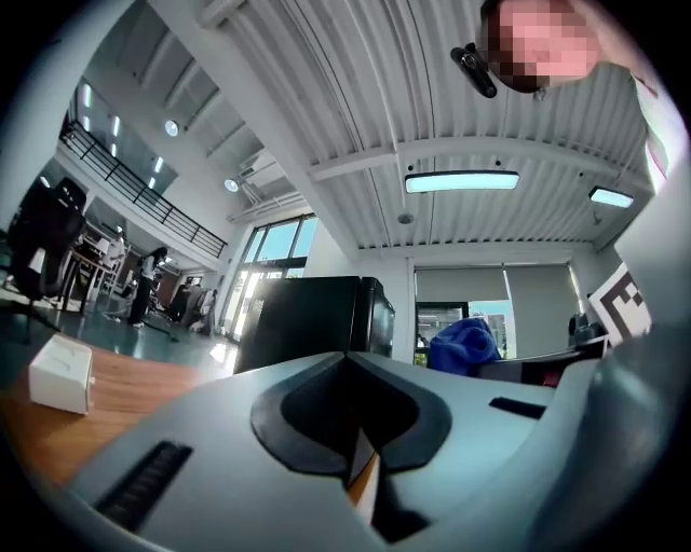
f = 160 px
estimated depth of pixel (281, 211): 5.47 meters
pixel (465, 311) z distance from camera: 2.58 meters
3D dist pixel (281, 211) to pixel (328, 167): 4.51 meters
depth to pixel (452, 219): 2.26 meters
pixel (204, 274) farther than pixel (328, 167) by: 4.53 meters
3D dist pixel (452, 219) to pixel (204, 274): 9.07 meters
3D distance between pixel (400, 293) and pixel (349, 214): 1.69 meters
